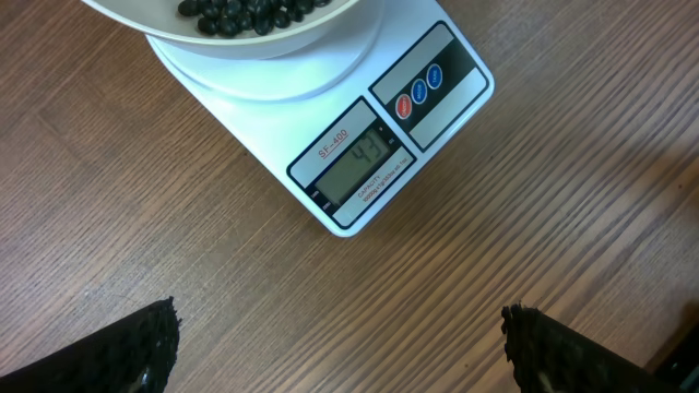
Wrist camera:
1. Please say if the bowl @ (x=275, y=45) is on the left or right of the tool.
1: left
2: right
1
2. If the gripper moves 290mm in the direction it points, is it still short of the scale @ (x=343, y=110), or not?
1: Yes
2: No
2
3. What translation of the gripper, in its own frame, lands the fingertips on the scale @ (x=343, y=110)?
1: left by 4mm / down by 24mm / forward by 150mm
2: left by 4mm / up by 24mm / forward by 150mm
2
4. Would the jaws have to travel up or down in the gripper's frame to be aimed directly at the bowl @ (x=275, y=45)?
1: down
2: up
2
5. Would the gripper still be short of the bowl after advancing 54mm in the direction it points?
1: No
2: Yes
2
